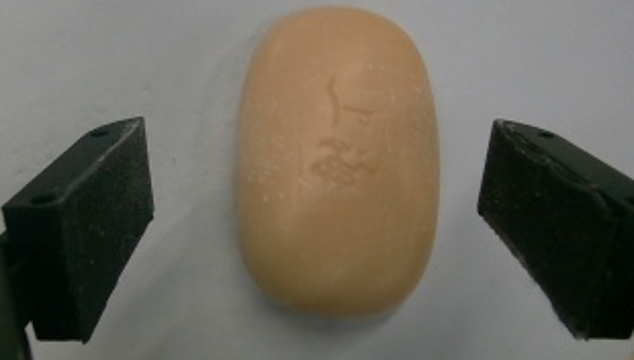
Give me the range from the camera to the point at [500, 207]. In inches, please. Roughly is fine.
4 in.
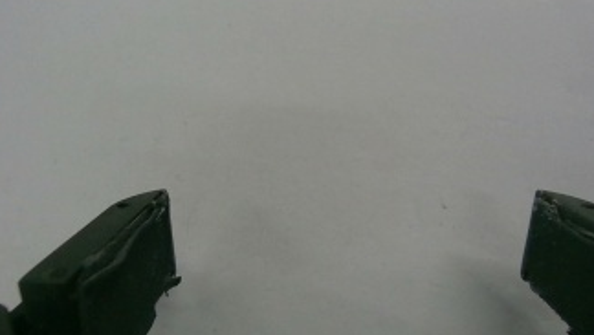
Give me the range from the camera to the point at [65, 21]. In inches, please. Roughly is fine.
7 in.
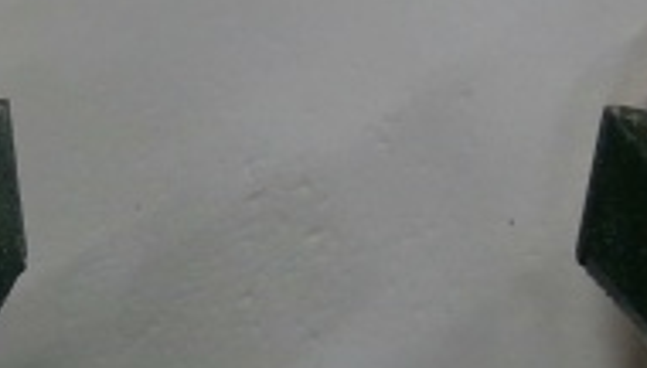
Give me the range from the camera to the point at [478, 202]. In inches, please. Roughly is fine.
6 in.
